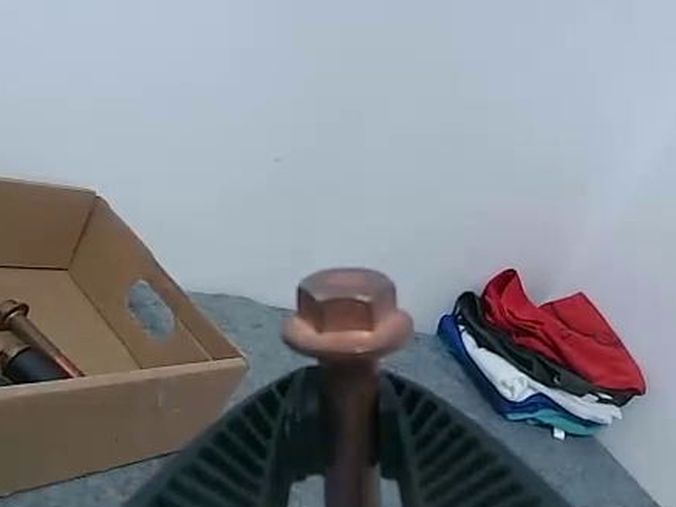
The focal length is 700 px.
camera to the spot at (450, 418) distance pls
10.8 cm

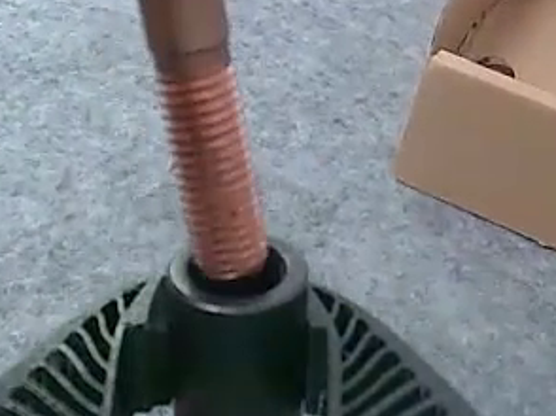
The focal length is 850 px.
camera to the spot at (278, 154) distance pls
36.1 cm

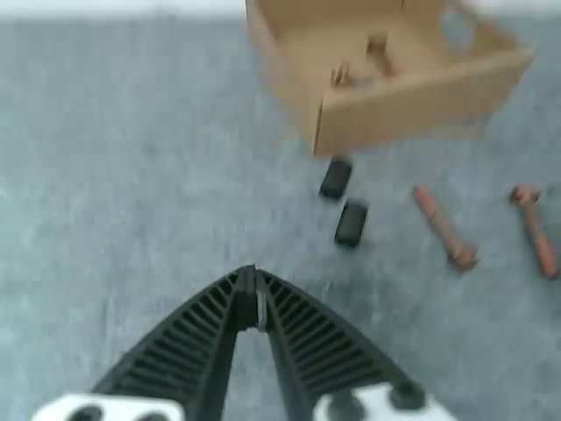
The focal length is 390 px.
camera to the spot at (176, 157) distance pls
33.6 cm

